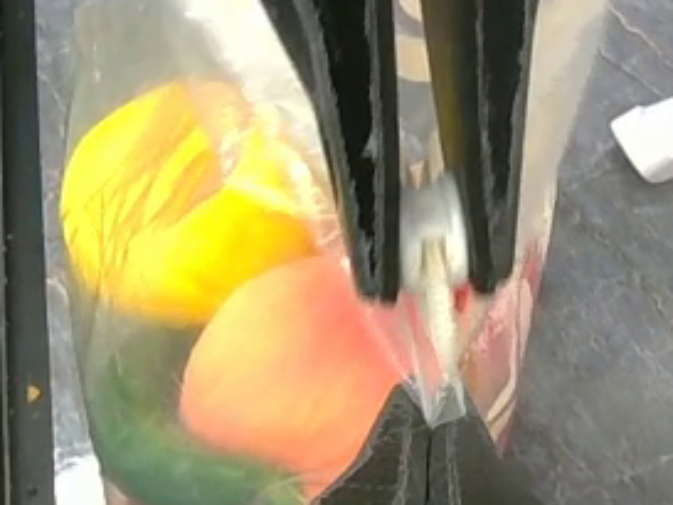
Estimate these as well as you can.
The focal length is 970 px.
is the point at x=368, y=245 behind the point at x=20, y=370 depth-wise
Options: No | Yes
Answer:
No
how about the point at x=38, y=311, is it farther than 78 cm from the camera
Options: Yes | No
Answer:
No
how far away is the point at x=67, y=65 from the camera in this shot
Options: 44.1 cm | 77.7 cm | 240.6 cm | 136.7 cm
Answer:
44.1 cm
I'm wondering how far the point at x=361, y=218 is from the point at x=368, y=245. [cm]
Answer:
0.4 cm
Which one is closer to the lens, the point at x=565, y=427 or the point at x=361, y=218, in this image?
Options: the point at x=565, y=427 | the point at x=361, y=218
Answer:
the point at x=361, y=218
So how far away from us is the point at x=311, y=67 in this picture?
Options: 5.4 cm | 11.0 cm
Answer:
11.0 cm
